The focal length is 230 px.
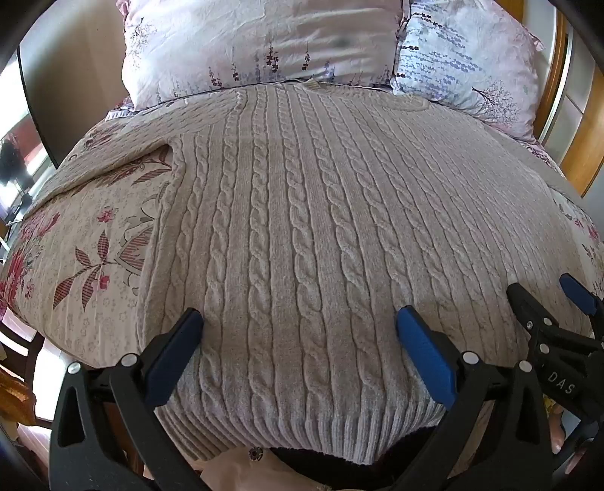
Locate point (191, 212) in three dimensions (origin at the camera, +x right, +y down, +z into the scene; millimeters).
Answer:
(-76, -24, 148)

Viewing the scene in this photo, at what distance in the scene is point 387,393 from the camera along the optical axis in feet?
0.282

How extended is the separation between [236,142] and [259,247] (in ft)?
0.390

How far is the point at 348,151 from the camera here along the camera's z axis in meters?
0.189

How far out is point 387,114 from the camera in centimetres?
25.3

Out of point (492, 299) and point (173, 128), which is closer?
point (492, 299)

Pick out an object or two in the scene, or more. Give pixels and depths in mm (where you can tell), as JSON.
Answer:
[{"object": "floral quilted bedspread", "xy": [76, 264]}, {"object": "ribbed hem", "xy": [302, 430], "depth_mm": 80}, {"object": "beige cable-knit sweater", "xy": [302, 227]}]

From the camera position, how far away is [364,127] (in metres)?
0.221

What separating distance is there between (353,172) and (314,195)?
0.138ft

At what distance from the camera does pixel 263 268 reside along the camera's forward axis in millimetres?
124

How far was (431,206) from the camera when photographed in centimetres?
15.1

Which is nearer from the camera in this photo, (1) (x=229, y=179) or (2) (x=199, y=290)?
(2) (x=199, y=290)

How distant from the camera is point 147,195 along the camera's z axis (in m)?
0.172

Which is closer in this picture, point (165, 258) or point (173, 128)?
point (165, 258)

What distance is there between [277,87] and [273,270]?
1.024ft

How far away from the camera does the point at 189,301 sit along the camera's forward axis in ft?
0.365

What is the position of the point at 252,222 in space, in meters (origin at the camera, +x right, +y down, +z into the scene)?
(-0.030, -0.015, 0.142)

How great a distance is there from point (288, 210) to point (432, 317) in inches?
4.24
